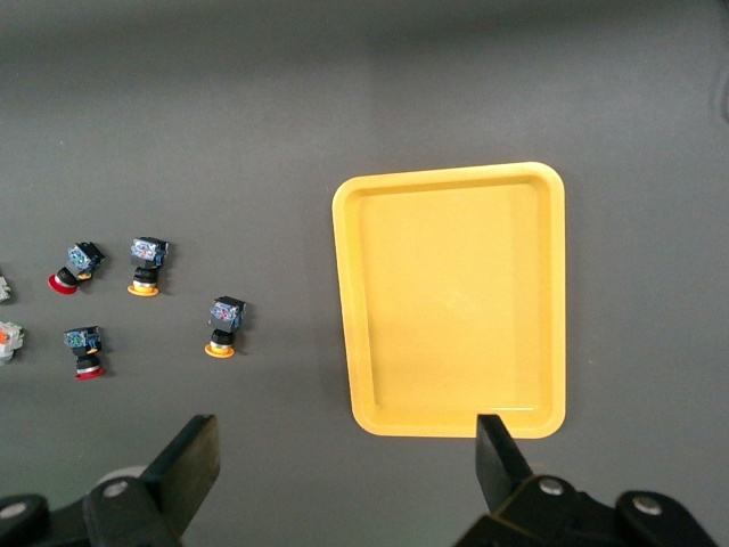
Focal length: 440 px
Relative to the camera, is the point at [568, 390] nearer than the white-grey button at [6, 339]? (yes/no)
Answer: yes
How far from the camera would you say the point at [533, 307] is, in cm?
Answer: 53.7
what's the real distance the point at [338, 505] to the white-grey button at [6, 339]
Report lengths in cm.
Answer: 58.2
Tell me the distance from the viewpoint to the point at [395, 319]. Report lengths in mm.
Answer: 574
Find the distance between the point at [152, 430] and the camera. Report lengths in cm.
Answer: 69.2
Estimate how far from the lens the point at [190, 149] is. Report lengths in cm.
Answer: 59.1
